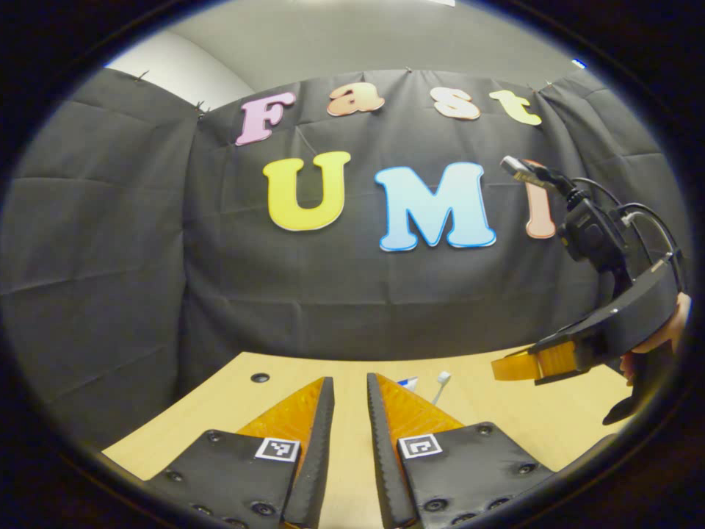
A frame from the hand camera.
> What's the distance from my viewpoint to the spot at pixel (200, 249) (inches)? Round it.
The spot at pixel (200, 249) sits about 35 inches away.
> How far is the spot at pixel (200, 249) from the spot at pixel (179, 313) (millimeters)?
Roughly 367 millimeters.
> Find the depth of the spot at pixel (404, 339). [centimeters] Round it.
It's 78 centimeters away.
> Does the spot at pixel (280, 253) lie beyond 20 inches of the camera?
Yes
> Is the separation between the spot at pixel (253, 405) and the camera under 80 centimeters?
Yes
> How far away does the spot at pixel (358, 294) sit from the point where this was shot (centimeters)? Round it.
The spot at pixel (358, 294) sits about 81 centimeters away.
